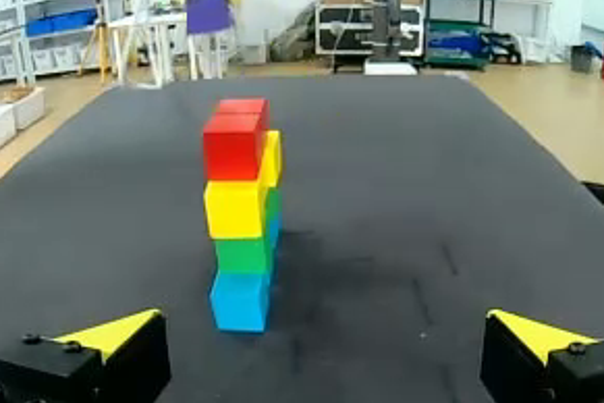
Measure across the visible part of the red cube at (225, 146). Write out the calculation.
Physical span ~ 3.3 cm
Edges: (204, 146), (262, 146)
Span in the image = 262 - 204 = 58 px
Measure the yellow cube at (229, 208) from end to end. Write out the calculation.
Physical span ~ 3.4 cm
Edges: (206, 208), (264, 208)
Span in the image = 264 - 206 = 58 px
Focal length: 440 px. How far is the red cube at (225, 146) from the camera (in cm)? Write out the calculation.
Distance = focal length * physical span / span in the image = 440 * 3.3 / 58 = 25.0 cm
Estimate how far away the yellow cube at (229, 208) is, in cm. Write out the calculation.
Distance = focal length * physical span / span in the image = 440 * 3.4 / 58 = 25.8 cm
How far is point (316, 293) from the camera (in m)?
0.288
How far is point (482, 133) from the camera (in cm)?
55.3
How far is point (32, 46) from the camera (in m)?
3.832
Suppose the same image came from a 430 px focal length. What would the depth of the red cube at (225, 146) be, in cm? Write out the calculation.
Distance = focal length * physical span / span in the image = 430 * 3.3 / 58 = 24.5 cm
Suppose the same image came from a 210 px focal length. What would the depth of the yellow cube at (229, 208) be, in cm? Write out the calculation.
Distance = focal length * physical span / span in the image = 210 * 3.4 / 58 = 12.3 cm
